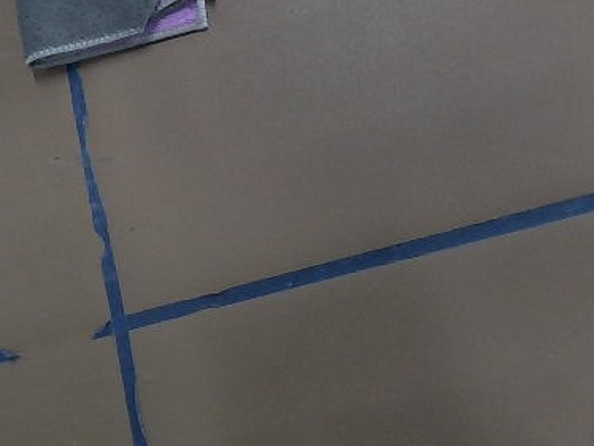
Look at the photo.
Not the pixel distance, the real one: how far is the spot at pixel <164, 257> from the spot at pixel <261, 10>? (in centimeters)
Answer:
That's roughly 17.1cm.
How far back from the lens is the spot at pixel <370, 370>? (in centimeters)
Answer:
Roughly 43.5cm from the viewpoint.
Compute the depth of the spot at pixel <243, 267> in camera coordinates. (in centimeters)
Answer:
Depth: 45.5cm.
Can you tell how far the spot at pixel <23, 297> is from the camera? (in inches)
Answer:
I'd say 19.0in.
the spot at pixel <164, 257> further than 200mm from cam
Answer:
Yep
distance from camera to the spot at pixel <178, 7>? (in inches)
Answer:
18.6in, roughly.
